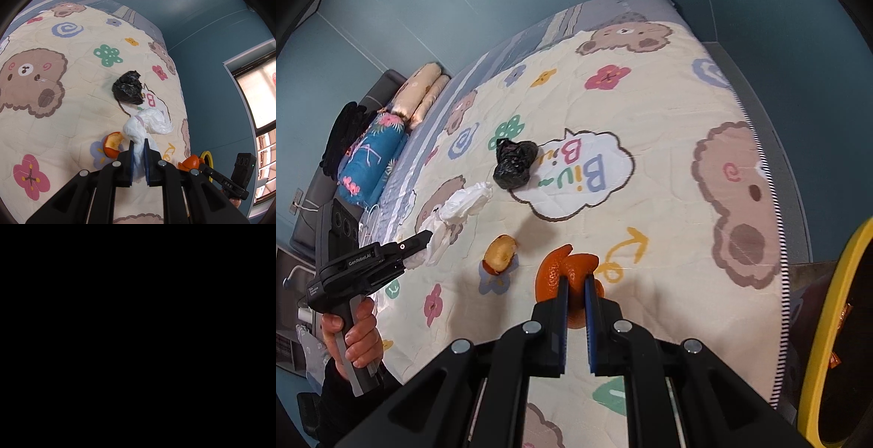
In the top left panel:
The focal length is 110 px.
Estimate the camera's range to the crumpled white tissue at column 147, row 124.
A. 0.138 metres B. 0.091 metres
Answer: A
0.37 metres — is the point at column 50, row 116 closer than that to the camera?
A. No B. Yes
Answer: B
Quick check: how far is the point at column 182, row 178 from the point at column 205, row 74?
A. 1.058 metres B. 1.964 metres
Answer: A
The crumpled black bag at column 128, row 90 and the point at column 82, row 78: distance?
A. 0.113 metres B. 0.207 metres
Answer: A
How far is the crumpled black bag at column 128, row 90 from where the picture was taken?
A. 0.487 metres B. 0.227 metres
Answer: B
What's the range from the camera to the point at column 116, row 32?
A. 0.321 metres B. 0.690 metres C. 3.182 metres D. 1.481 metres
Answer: A
